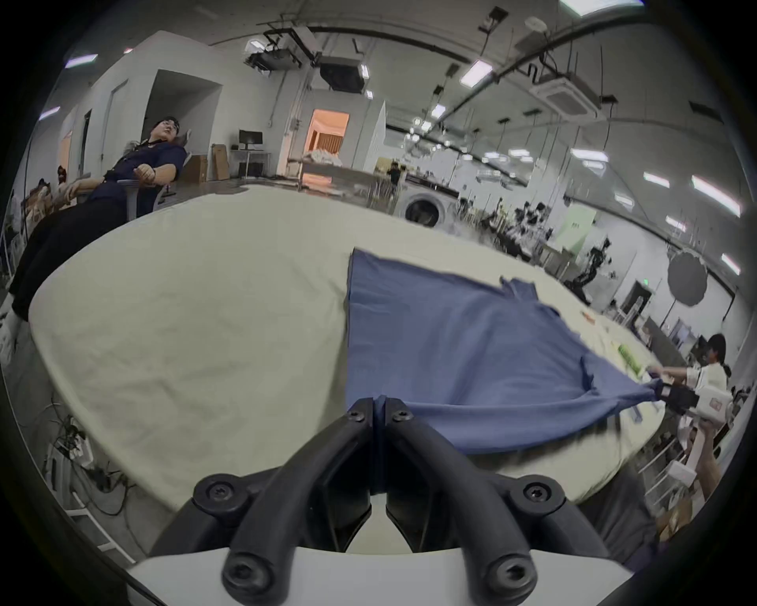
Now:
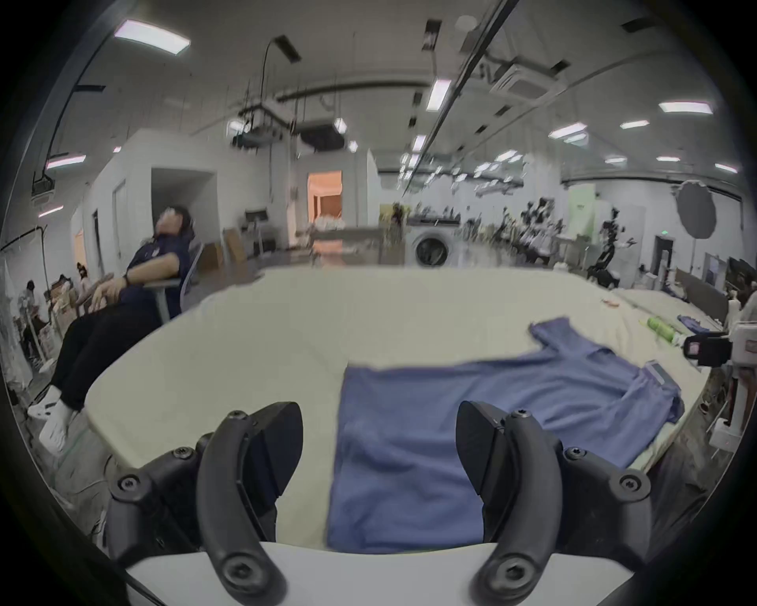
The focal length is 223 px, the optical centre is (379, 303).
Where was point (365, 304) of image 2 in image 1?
[355, 235]
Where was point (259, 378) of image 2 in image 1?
[221, 283]
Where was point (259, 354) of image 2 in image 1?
[226, 257]
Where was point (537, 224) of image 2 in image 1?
[528, 224]
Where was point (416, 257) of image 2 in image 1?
[404, 214]
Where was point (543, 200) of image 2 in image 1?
[541, 206]
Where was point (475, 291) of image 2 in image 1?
[467, 258]
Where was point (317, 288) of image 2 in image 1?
[303, 209]
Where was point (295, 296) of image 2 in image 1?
[279, 211]
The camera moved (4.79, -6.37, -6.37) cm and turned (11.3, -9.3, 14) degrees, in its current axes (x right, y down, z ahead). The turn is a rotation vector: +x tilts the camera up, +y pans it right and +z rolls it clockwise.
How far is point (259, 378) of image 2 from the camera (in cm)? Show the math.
In image 1: (221, 283)
Lens distortion: too large to triangulate
Depth: about 36.8 cm
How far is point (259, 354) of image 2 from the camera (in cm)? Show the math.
In image 1: (226, 257)
Lens distortion: too large to triangulate
Depth: about 43.7 cm
